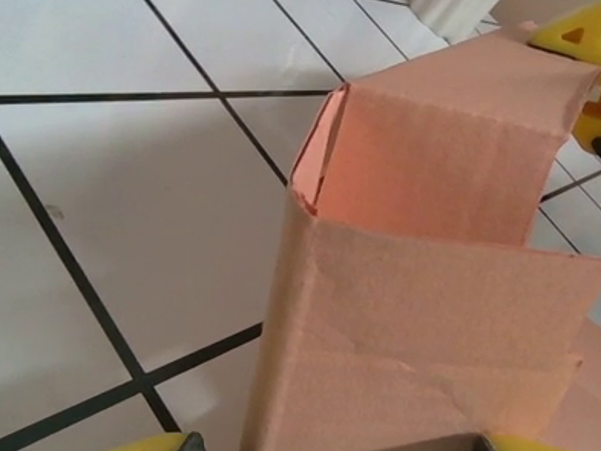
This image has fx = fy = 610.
**Pick the farther one: the spot at pixel (311,220) or the spot at pixel (2,16).**
spot at pixel (2,16)

**The spot at pixel (410,312) or the spot at pixel (571,158): which one is farther away from the camera?**
spot at pixel (571,158)

**How long would a straight line from the spot at pixel (571,158) to the spot at pixel (2,16) be in cm?**
42.4

**How far does the camera sit from the spot at pixel (443,115) in cm?**
9.5

